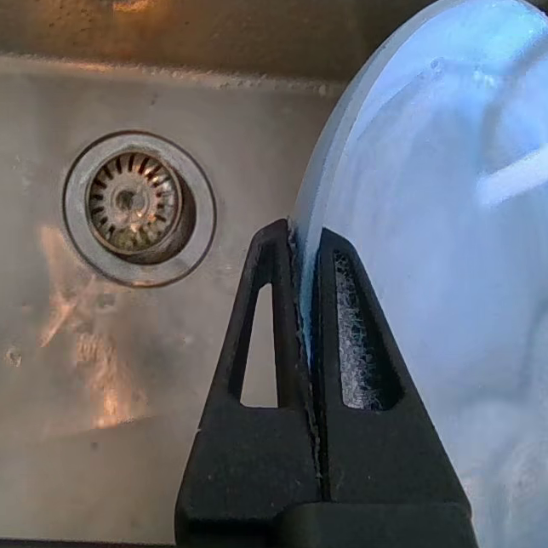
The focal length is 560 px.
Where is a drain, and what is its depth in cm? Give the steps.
Location: (139, 197)
Edge pixels: (139, 133), (139, 285)
Apparent size = 285 - 133 = 152 px
Actual size: about 12.2 cm
Depth = focal length * actual size / apparent size = 560 * 12.2 / 152 = 44.9 cm
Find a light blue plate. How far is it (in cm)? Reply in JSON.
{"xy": [502, 281], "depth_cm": 20.3}
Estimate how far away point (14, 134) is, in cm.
40.0
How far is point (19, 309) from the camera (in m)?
0.389
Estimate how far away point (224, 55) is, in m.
0.440
